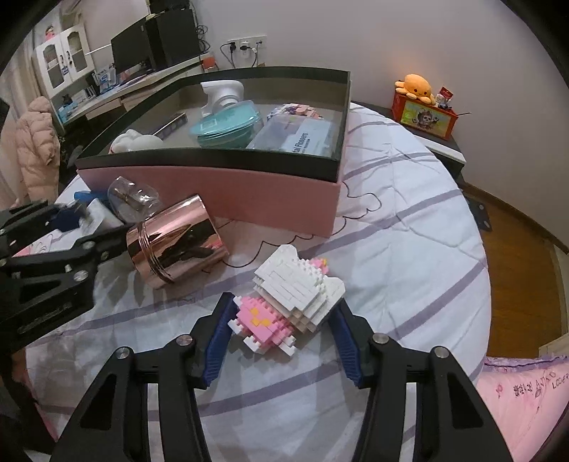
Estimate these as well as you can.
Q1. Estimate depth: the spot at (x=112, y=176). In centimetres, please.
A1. That's 14.8 centimetres.

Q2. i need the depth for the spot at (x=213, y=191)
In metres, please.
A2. The depth is 0.133 metres.

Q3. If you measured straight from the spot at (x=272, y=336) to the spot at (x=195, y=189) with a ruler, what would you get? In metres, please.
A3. Around 0.104 metres.

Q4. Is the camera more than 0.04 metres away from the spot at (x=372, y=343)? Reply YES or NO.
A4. YES.

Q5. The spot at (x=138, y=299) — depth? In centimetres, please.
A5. Depth: 12.1 centimetres.

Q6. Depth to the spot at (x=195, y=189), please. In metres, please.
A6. Depth: 0.136 metres.

